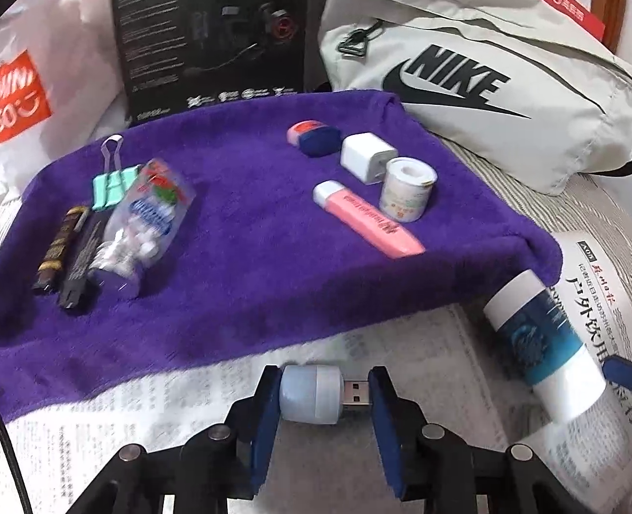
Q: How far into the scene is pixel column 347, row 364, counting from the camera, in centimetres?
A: 12.8
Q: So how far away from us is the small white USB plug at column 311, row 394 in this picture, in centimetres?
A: 9.8
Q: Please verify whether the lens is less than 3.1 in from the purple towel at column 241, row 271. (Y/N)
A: N
